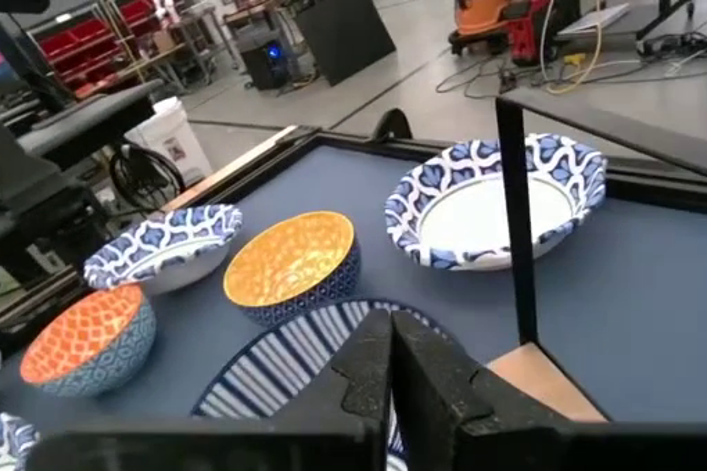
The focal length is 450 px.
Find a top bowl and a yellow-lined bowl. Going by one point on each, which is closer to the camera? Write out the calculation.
Top bowl: pixel (208, 223), depth ≈ 58.6 cm
Yellow-lined bowl: pixel (294, 269), depth ≈ 43.8 cm
Depths: 43.8 < 58.6
Closer: yellow-lined bowl
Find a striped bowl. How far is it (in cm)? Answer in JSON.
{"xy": [279, 362], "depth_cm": 19.2}
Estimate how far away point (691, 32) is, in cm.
248.2
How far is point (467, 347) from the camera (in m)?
0.31
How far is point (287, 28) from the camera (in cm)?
514.3
